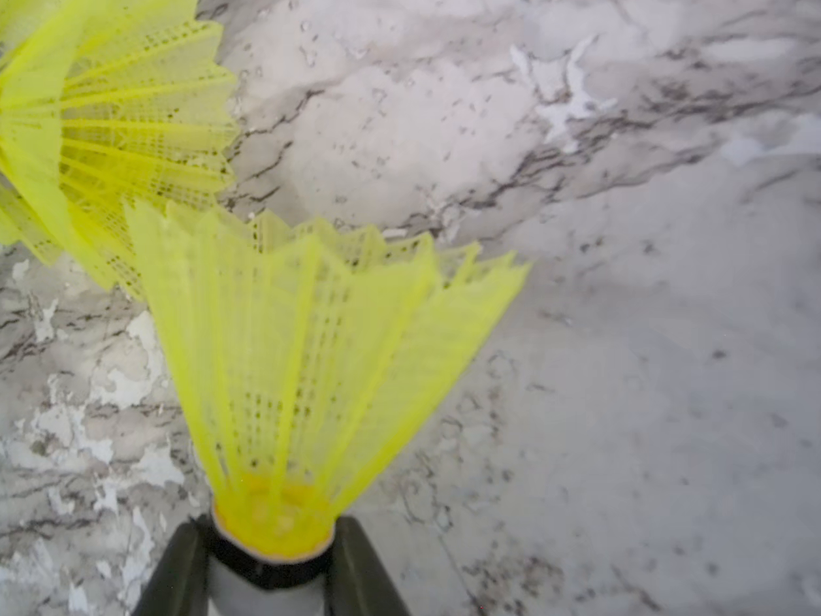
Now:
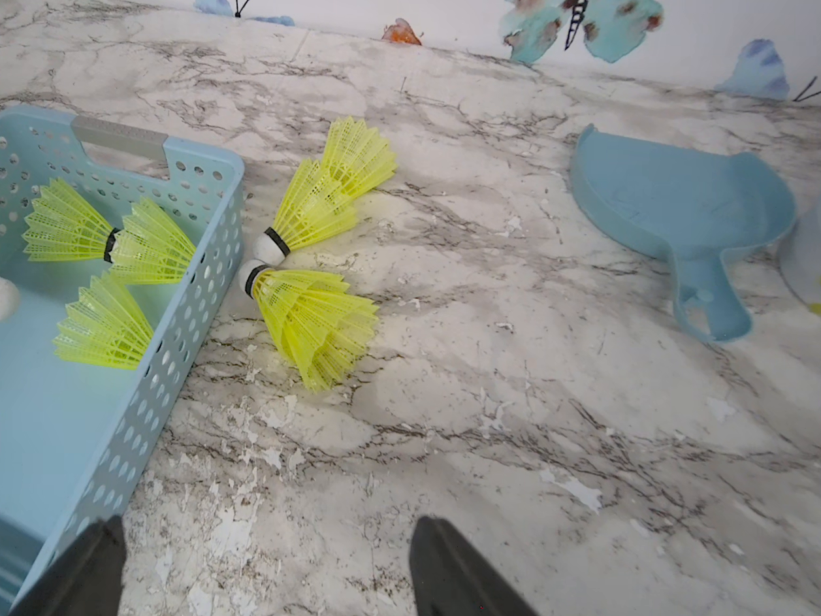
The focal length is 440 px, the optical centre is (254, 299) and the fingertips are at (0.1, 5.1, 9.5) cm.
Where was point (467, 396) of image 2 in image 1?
[490, 88]
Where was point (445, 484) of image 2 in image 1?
[531, 304]
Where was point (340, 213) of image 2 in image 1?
out of view
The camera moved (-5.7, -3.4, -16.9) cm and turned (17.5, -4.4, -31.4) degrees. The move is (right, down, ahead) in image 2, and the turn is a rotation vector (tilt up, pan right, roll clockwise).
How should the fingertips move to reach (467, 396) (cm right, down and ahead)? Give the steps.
Match in image 1: (490, 88)
Lens distortion: small
Without the rotation = (490, 88) rotated by (-17.5, 4.4, 31.4) degrees = (562, 381)
Parallax in x = 562 − 467 = 95 px
Pixels from centre = 562 − 254 = 308 px
Depth = (focal length × move right − pixels from centre × move ahead) ÷ parallax = (440 × (-5.7) − 308 × (-16.9)) ÷ 95 = (-2508 − (-5205.2)) ÷ 95 = 2697.2 ÷ 95 = 28.4 cm
Right of the camera ≈ 13.7 cm
Down from the camera ≈ 5.9 cm
From the fingertips = (right, down, depth) − fingertips = (13.7, 5.9, 28.4) − (0.1, 5.1, 9.5) = (13.6, 0.8, 18.9) cm
Would the fingertips close on that exact spot? no
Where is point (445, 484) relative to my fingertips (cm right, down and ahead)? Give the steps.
Match in image 1: (531, 304)
Lens distortion: small, but non-square pixels can throw off triangulation
Depth ≈ 26.2 cm
Right of the camera ≈ 11.4 cm
Down from the camera ≈ 10.3 cm
From the fingertips = (right, down, depth) − fingertips = (11.4, 10.3, 26.2) − (0.1, 5.1, 9.5) = (11.3, 5.2, 16.7) cm
Would the fingertips close on that exact spot? no
